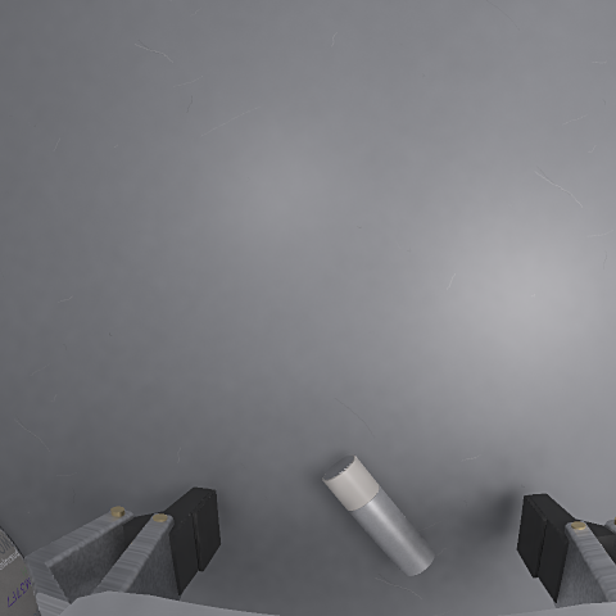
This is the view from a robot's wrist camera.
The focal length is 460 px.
vertical aim offset for the surface at (248, 238), gripper frame (cm) ... up by 10
L/R of the surface at (248, 238) w.r.t. gripper ... left
fingertips → the battery (cm) ... 1
